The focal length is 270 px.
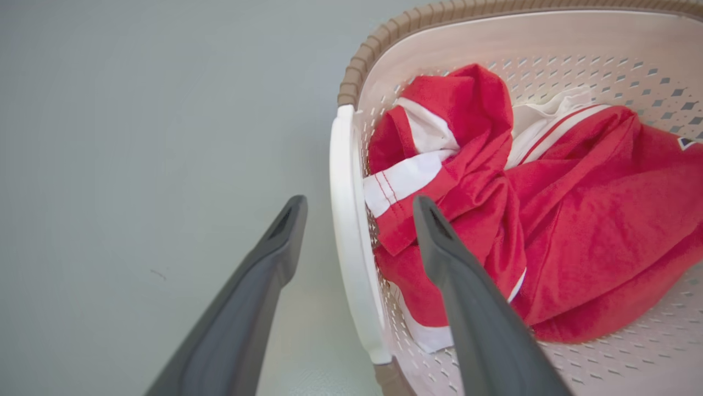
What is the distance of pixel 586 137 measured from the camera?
0.605 feet

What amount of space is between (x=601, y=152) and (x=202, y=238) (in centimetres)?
32.9

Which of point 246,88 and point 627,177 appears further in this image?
point 246,88

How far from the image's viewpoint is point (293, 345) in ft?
0.727

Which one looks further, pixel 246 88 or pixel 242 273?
pixel 246 88

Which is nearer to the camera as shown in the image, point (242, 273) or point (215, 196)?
point (242, 273)

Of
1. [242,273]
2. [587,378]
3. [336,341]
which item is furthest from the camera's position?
[336,341]

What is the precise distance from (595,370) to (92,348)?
38.4 cm

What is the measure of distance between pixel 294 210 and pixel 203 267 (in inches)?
8.14

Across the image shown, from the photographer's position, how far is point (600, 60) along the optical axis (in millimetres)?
183

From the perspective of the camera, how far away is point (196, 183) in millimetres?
264

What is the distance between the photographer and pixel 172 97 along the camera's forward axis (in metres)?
0.262

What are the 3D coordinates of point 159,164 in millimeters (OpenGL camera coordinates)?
(-191, 25, -264)

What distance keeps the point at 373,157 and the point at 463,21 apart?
95 millimetres

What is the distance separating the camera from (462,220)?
158 millimetres

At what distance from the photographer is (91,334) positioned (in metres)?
0.227

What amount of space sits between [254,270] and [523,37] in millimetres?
209

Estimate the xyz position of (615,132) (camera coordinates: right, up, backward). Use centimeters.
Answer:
(18.2, 3.8, -17.5)

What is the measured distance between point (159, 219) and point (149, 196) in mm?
26

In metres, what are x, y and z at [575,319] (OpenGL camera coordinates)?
(0.139, -0.081, -0.159)

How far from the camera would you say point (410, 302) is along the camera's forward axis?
0.167 meters

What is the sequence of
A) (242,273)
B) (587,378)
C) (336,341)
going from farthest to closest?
(336,341), (587,378), (242,273)

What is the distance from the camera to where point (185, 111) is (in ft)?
0.883
